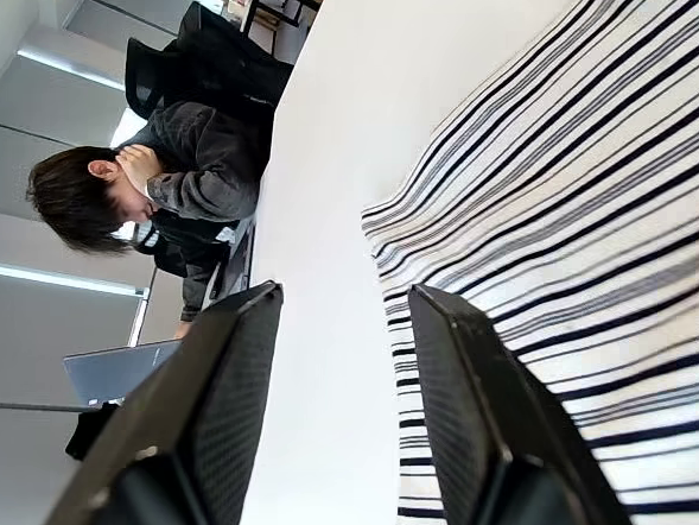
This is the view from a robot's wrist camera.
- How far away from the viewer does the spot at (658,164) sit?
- ~13.4 cm.
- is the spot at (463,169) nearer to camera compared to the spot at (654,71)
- No.
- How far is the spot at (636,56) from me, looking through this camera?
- ~15.2 cm.
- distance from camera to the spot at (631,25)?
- ~15.7 cm.
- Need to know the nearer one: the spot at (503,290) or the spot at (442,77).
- The spot at (503,290).
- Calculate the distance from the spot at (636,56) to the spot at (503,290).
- ~11.3 cm.
